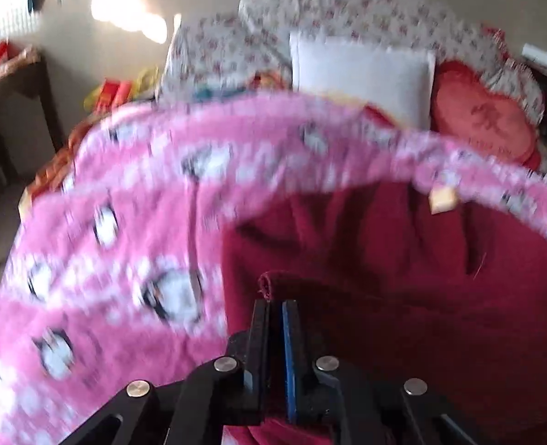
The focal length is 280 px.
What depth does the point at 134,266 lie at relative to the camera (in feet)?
0.689

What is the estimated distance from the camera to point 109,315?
0.609ft

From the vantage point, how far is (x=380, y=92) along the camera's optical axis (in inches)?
23.40

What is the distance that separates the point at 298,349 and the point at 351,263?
0.121m

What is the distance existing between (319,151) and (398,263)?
0.155 metres

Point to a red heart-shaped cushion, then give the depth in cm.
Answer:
(485, 122), 58.2 cm

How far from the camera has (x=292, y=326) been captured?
92 mm

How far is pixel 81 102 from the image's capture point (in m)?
1.161

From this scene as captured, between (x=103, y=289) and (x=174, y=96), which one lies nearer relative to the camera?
(x=103, y=289)

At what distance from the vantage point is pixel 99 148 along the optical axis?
365mm

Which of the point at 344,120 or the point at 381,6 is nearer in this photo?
the point at 344,120

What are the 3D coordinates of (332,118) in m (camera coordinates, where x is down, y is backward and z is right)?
(-0.141, -0.360, 0.080)

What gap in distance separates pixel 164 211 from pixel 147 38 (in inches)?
46.54

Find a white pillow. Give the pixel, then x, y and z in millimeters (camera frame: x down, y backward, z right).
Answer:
(363,73), at (-367, -601, 219)

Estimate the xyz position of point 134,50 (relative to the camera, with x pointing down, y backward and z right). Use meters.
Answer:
(-0.784, -0.996, -0.627)

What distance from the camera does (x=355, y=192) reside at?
22.0 cm

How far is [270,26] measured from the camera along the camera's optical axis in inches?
26.53

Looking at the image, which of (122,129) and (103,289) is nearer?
(103,289)

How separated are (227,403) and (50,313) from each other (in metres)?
0.214

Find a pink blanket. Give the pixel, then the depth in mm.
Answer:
[117,246], 221 mm
